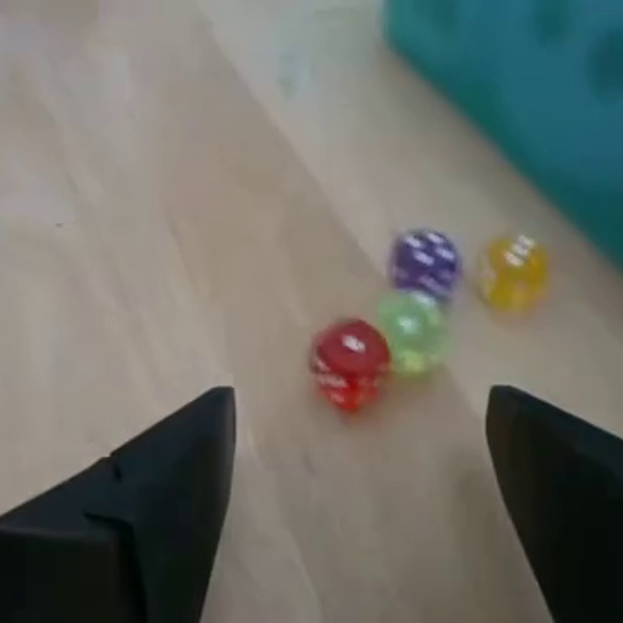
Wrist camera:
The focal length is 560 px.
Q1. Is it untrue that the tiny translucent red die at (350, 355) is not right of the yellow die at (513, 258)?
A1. no

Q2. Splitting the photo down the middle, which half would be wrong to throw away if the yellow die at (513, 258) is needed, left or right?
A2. right

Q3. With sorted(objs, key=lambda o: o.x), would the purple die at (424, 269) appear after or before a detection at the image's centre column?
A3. after

